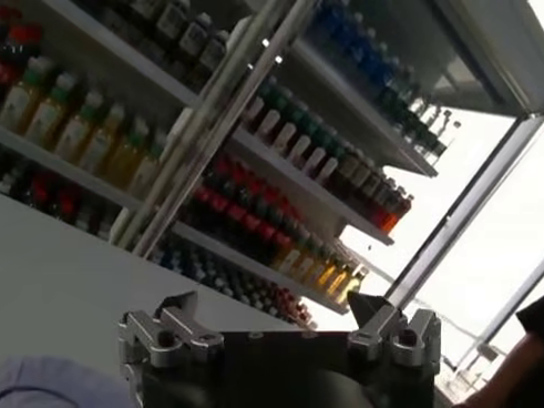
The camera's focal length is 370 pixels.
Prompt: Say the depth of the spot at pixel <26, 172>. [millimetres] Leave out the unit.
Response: 1075

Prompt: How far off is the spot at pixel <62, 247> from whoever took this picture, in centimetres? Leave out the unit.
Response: 46.7

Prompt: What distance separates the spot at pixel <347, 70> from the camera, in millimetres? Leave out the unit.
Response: 1309

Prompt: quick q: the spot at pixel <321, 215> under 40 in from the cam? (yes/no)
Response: no

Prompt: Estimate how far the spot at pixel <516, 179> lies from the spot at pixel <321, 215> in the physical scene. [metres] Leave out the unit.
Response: 1.750

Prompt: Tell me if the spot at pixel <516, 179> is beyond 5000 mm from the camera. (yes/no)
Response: no

